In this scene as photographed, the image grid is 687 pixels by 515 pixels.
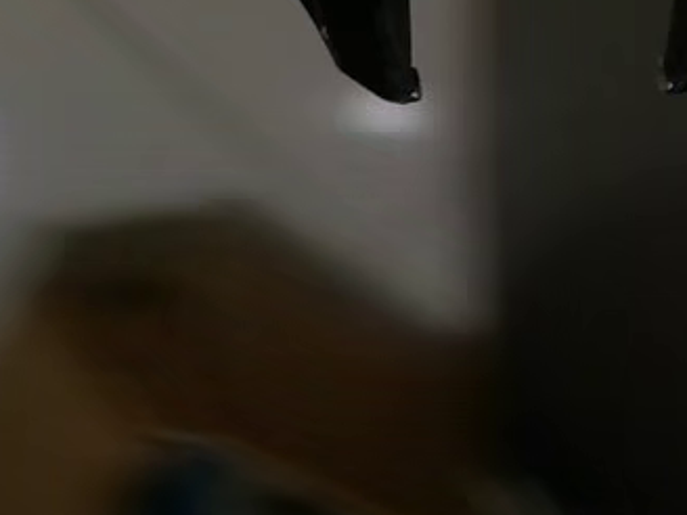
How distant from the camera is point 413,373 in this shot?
0.766m

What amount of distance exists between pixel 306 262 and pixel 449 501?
25.6 cm

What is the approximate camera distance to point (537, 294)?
737mm

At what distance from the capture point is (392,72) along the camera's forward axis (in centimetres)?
9.7

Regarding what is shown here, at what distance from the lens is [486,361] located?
783 mm

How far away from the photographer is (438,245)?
858mm

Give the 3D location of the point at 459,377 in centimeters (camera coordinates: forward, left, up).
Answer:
(80.1, -11.2, -11.5)

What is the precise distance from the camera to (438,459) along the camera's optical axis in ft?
2.591

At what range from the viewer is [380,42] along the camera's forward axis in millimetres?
92

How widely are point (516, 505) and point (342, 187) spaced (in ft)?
1.139

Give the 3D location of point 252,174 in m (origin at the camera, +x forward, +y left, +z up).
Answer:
(0.768, 0.080, 0.075)

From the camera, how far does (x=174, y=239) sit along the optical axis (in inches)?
30.41

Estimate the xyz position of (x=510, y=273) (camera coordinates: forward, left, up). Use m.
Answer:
(0.732, -0.149, -0.015)

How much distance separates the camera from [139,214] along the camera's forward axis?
762mm
